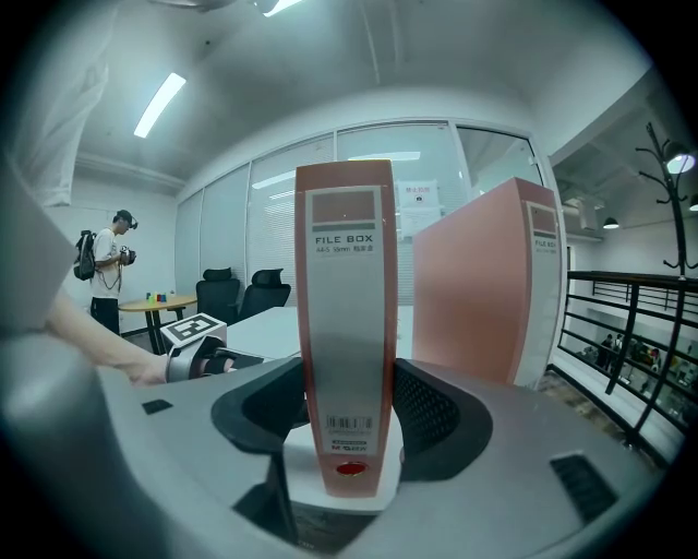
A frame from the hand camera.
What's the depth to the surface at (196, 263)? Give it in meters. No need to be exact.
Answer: 2.00 meters
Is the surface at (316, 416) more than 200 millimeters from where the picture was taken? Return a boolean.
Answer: false
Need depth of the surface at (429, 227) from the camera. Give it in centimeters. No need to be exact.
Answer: 23 centimeters
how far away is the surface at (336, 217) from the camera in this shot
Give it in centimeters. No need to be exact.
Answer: 8 centimeters
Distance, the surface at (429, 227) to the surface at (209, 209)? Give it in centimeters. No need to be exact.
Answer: 282 centimeters
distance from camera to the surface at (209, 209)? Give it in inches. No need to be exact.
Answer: 74 inches
